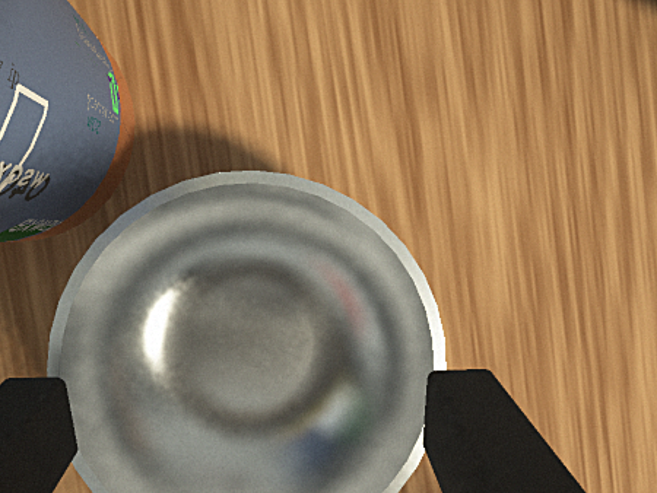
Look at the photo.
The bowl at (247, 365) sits 0.140 m from the camera.
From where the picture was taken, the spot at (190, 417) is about 0.137 m away.
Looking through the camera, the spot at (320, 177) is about 0.146 m away.
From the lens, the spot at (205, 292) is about 0.138 m away.
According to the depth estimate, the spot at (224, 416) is 0.140 m from the camera.
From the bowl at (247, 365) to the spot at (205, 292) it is 0.026 m.
